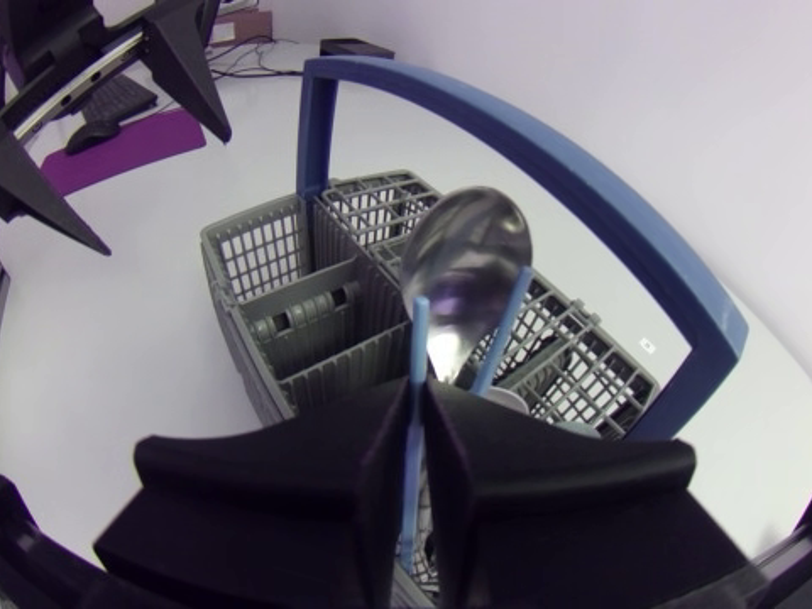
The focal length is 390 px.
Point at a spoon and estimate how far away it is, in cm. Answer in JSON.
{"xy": [467, 251], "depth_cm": 10.5}
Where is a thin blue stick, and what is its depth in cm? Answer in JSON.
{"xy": [488, 371], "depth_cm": 11.6}
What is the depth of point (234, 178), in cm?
44.8
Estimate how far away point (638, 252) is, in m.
0.07
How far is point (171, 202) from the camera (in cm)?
39.6
